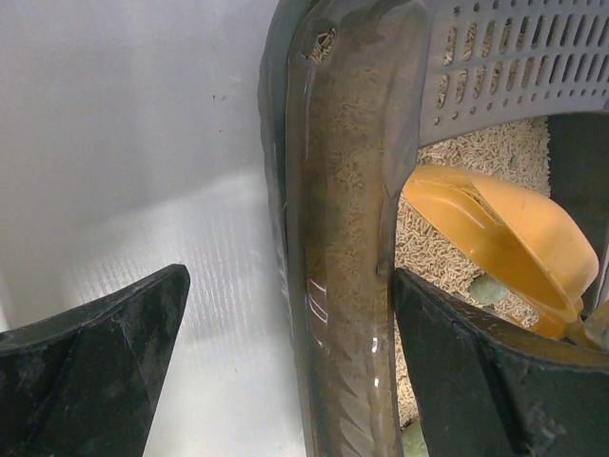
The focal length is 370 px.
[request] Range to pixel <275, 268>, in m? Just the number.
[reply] 0.225
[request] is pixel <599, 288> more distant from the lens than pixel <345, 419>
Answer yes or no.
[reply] yes
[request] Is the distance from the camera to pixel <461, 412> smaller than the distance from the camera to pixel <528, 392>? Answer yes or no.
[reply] no
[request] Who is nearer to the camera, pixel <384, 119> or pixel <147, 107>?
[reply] pixel <384, 119>
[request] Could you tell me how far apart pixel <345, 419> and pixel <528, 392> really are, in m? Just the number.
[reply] 0.109
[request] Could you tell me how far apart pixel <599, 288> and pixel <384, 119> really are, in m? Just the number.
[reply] 0.263
